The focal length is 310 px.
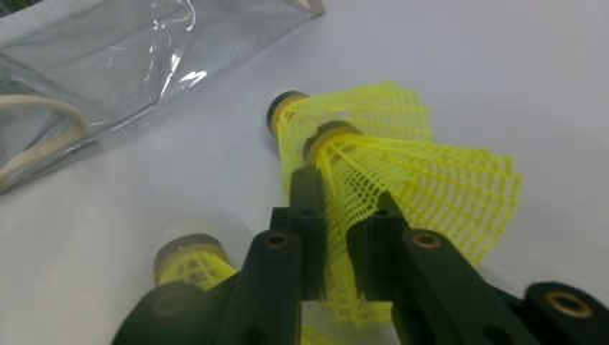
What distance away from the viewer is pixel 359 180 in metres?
0.096

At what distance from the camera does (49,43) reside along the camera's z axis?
274 millimetres

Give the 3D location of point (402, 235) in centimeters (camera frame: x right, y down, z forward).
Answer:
(2.3, 1.4, 7.2)

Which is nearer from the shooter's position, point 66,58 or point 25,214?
point 25,214

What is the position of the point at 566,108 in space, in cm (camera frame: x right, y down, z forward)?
(12.7, -3.1, 14.9)

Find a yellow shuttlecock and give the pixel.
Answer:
(401,178)

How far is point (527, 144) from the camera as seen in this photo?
0.466 ft

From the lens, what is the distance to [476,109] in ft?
0.517

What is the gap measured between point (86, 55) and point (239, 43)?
0.133 m

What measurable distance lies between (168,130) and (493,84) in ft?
0.608

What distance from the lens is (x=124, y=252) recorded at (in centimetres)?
14.6

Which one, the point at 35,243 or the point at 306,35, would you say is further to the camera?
the point at 306,35

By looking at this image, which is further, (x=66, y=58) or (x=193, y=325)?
(x=66, y=58)

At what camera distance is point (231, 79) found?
0.205 metres

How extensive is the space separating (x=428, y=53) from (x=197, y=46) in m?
0.163

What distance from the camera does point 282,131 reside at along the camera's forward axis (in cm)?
15.1

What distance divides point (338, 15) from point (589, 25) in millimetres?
150

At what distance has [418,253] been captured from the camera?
0.217 ft
